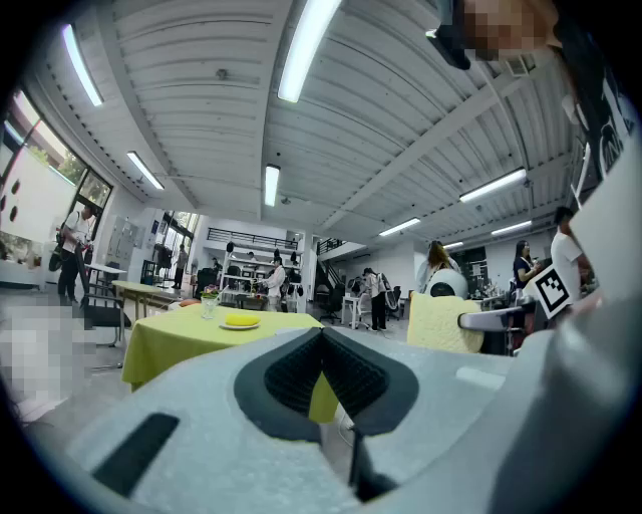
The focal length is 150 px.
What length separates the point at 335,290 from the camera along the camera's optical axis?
169.38 inches

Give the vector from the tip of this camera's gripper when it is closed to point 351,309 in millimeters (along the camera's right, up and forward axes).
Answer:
(807, -1449, 3746)

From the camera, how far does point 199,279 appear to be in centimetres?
321.9

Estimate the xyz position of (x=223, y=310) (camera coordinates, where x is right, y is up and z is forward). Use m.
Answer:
(-0.607, -0.357, 0.815)

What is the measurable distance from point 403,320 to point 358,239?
10.442ft

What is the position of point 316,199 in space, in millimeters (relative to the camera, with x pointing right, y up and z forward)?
(-104, 1250, 3379)

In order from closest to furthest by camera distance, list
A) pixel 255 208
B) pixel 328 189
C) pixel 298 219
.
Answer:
pixel 328 189
pixel 255 208
pixel 298 219

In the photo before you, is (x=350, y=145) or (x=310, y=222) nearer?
(x=350, y=145)

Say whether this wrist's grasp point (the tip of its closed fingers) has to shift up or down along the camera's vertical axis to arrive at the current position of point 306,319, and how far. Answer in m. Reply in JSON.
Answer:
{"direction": "down", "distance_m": 0.365}

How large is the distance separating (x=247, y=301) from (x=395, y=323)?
13.330 ft

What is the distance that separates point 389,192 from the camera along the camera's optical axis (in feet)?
9.281

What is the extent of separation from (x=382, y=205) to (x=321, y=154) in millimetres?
1947

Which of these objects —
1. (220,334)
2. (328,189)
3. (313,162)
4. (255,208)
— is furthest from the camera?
(255,208)

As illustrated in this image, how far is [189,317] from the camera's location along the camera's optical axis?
1.773 ft

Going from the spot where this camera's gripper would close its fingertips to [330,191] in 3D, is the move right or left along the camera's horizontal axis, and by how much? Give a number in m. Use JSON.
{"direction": "right", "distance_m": 0.192}

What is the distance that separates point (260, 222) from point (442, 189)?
464.7 centimetres

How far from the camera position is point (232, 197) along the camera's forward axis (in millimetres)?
3294

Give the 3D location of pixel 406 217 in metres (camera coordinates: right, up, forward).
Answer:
(2.307, 0.972, 3.709)

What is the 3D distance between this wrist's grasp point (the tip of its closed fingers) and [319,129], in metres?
2.298

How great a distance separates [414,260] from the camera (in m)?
4.948

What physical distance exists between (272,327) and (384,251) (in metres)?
5.845

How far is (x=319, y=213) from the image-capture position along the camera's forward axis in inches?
158.61

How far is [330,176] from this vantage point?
2577 millimetres

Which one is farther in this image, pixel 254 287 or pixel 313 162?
pixel 254 287

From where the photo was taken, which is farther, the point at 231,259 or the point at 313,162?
the point at 231,259

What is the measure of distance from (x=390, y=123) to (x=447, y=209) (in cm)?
273.3

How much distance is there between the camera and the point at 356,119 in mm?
1483
